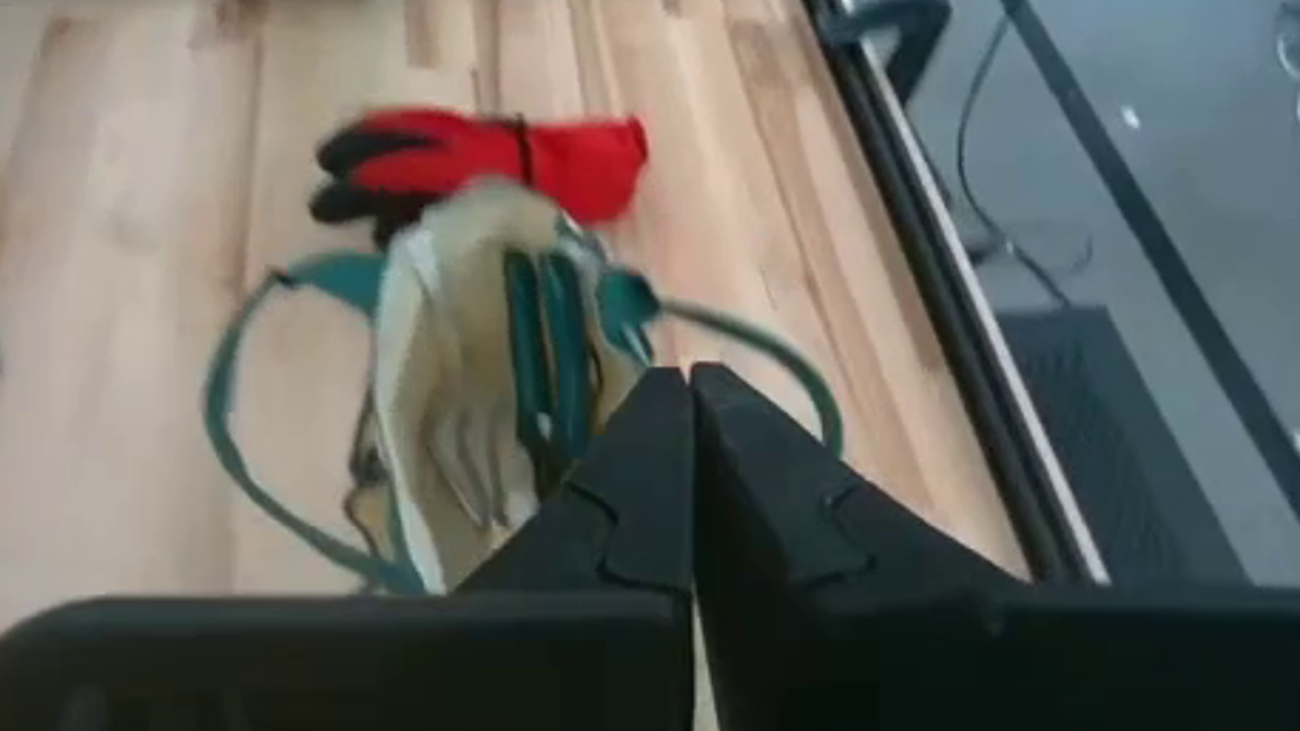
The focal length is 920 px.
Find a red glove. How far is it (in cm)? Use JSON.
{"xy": [413, 152], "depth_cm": 48.0}
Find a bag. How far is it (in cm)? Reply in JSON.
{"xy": [502, 302], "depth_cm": 41.9}
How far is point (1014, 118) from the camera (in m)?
1.90
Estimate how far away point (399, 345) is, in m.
0.36
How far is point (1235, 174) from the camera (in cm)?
187.9
